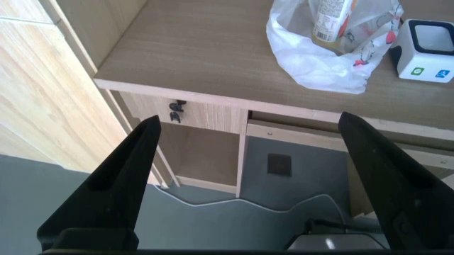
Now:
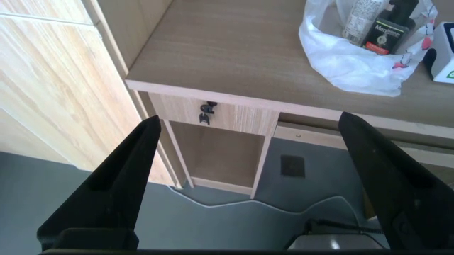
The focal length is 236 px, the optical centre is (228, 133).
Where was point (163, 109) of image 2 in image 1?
[136, 108]
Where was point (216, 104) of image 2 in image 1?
[185, 102]
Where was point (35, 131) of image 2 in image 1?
[17, 131]
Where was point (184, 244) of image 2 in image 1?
[168, 243]
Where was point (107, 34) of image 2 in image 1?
[71, 33]
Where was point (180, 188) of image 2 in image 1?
[166, 187]
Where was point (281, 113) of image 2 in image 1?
[249, 111]
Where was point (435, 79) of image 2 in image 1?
[400, 76]
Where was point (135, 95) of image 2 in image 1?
[108, 94]
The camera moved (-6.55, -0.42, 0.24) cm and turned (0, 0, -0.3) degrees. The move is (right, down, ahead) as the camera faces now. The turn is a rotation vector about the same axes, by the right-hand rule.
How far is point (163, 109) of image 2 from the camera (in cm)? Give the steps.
Same point in image 1: (136, 108)
Lens distortion: small
Corrected for the turn = (136, 108) rotated by (0, 0, 0.3) degrees = (136, 108)
Shift in x = 136 − 163 = -27 px
Pixels from centre = 136 − 228 = -92 px
Depth = (focal length × move right − pixels from centre × move ahead) / shift = (236 × (-6.55) − (-92) × 0.24) / (-27) = (-1545.8 − (-22.08)) / (-27) = -1523.72 / (-27) = 56.4 cm
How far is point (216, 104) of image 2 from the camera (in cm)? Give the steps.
Same point in image 1: (185, 102)
Lens distortion: small
Corrected for the turn = (185, 102) rotated by (0, 0, 0.3) degrees = (185, 102)
Shift in x = 185 − 216 = -31 px
Pixels from centre = 185 − 228 = -43 px
Depth = (focal length × move right − pixels from centre × move ahead) / shift = (236 × (-6.55) − (-43) × 0.24) / (-31) = (-1545.8 − (-10.32)) / (-31) = -1535.48 / (-31) = 49.5 cm
